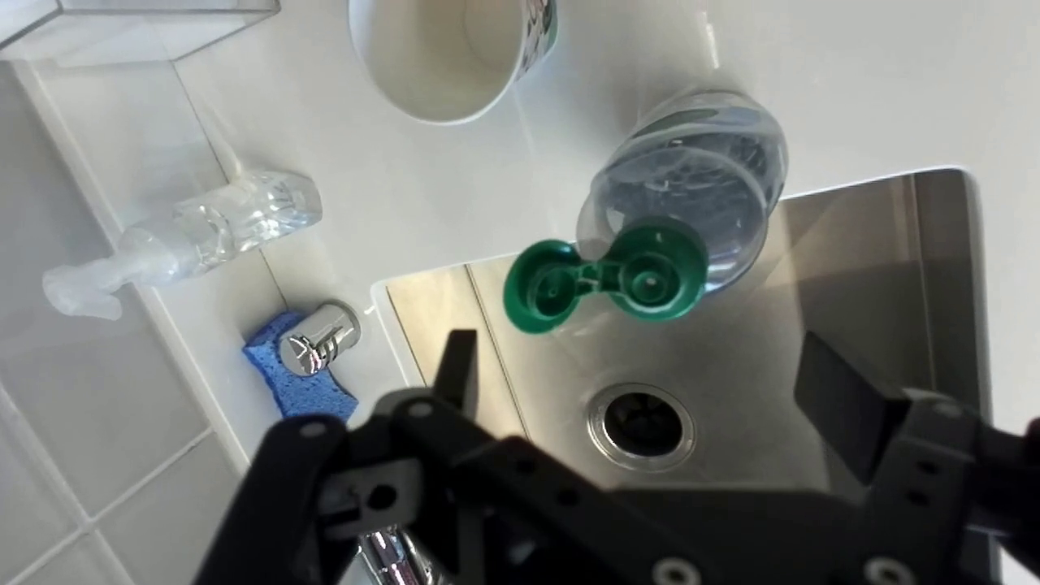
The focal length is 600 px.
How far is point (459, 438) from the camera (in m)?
0.105
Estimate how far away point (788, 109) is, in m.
0.341
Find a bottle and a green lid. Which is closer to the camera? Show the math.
Bottle: at (218, 224), depth ~ 40.9 cm
Green lid: at (652, 269), depth ~ 16.7 cm
Depths: 16.7 < 40.9
Answer: green lid
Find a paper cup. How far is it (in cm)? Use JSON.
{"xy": [445, 49], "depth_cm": 34.9}
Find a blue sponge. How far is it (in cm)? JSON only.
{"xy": [312, 395], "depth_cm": 50.1}
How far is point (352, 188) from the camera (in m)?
0.456
